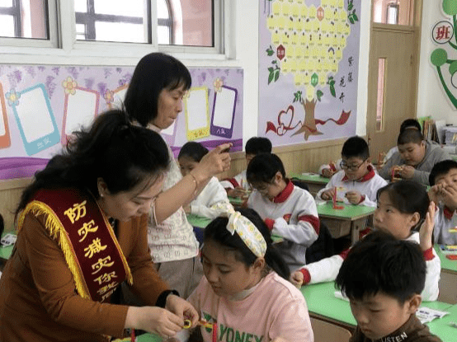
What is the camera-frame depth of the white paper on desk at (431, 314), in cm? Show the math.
Opposite edges: (419, 307), (447, 314)
True span parallel to the image plane ≈ 11.0 cm
Apparent span = √((447 − 419)² + (314 − 307)²) = 29 px
Focal length ≈ 640 px
Distance from the camera = focal length × true span ÷ apparent span = 640 × 11.0 ÷ 29 = 242.8 cm
